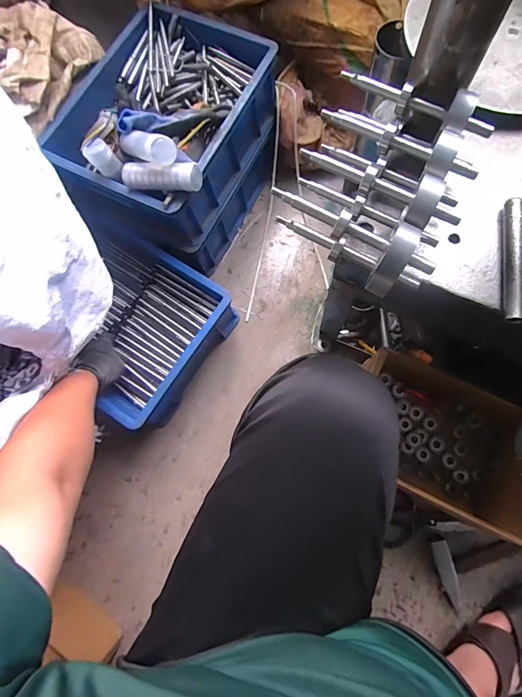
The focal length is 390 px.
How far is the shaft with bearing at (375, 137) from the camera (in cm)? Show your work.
Opposite edges: (321, 110), (477, 175)
Physical size ≈ 16.1 cm
Size in pixels = √((477 − 321)² + (175 − 110)²) = 169 px
Depth = focal length × physical size ÷ size in pixels = 390 × 16.1 ÷ 169 = 37.2 cm
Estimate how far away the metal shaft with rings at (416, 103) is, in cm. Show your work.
Opposite edges: (340, 72), (493, 126)
Physical size ≈ 16.1 cm
Size in pixels = √((493 − 340)² + (126 − 72)²) = 162 px
Depth = focal length × physical size ÷ size in pixels = 390 × 16.1 ÷ 162 = 38.8 cm
